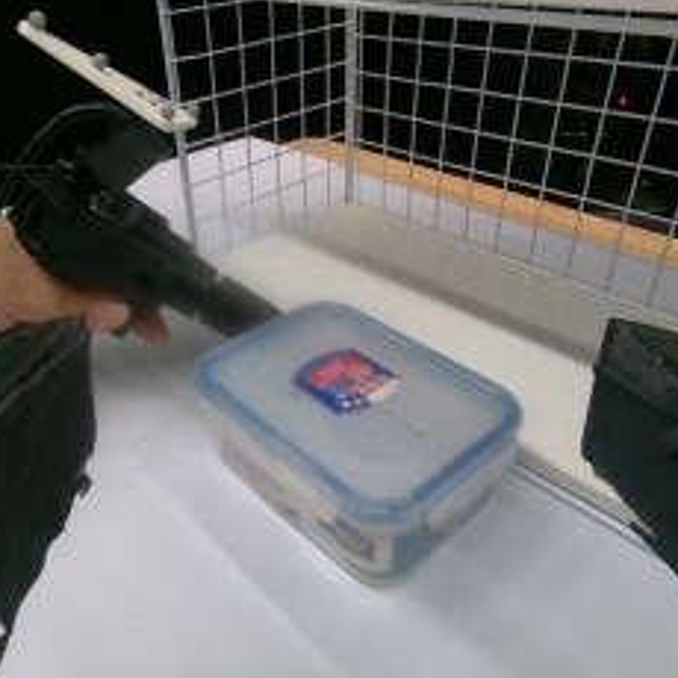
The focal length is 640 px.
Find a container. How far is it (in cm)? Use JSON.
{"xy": [361, 425], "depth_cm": 24.5}
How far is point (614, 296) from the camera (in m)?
0.385
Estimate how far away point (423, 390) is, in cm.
26.0
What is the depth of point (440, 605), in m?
0.237
